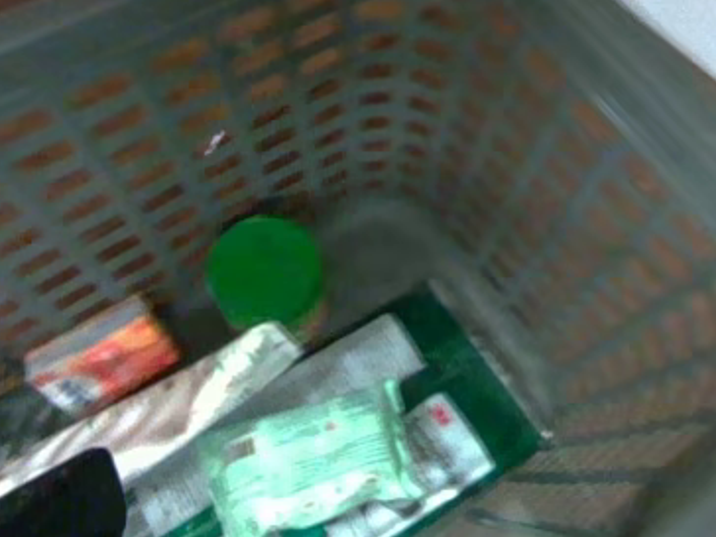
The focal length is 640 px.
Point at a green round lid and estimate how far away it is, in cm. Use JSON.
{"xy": [264, 270], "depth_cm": 39.7}
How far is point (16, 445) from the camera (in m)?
0.405
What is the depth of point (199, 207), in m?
0.385
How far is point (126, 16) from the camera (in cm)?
26.2
